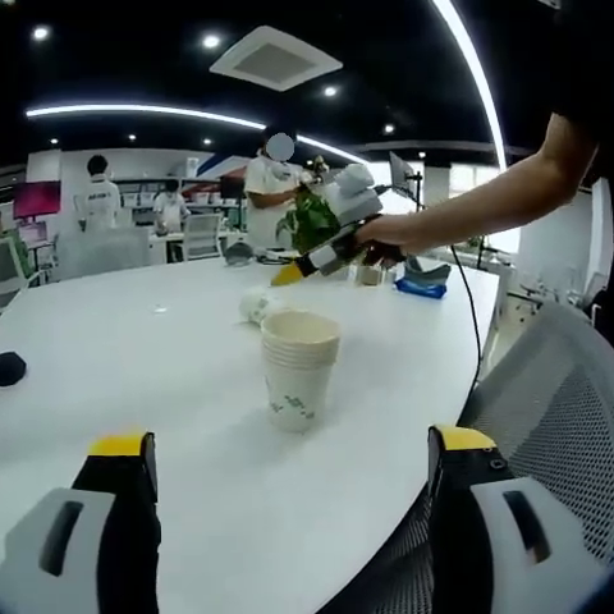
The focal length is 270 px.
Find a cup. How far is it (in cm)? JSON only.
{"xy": [297, 403], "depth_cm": 23.9}
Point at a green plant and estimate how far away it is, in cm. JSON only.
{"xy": [311, 224], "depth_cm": 83.6}
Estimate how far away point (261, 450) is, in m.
0.230
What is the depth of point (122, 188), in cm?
385.5
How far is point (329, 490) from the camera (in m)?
0.187
